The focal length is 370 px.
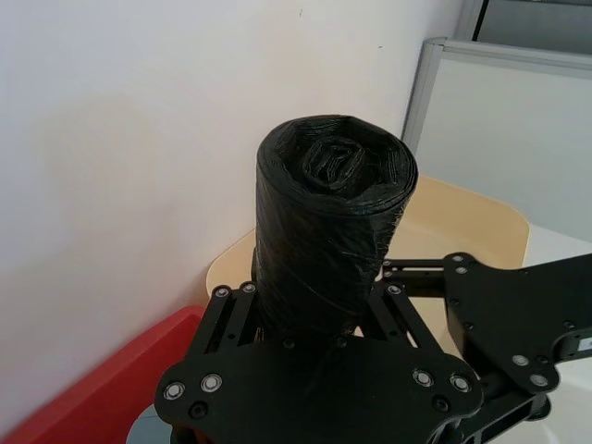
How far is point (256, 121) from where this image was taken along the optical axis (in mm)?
326

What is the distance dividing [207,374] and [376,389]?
0.047 m

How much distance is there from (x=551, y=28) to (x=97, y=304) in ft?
3.176

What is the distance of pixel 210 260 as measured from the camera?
0.343 metres

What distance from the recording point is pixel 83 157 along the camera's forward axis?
197 millimetres

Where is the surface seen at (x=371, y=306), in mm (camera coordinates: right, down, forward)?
(30, 32, 142)

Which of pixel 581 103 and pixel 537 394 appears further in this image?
pixel 581 103

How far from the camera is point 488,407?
138 millimetres

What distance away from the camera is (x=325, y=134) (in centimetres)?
11.5

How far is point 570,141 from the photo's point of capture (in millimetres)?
583

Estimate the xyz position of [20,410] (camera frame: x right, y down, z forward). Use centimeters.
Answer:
(-16.5, 11.2, 21.7)

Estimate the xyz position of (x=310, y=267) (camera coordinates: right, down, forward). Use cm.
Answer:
(0.4, 1.3, 10.5)

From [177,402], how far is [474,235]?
56.4 cm

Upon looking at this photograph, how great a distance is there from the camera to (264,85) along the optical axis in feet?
1.025

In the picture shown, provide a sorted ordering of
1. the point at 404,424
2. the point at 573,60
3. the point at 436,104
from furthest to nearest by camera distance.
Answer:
the point at 436,104
the point at 573,60
the point at 404,424

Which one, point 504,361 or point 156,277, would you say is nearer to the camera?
point 504,361

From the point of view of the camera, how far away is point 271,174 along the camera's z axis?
3.83 inches

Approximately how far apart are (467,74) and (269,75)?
0.458 metres

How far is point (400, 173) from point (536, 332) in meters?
0.108

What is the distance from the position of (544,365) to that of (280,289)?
0.367ft

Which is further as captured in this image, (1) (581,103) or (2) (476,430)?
(1) (581,103)

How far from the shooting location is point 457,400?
3.71 inches

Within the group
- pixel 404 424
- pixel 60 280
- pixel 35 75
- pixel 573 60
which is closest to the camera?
pixel 404 424
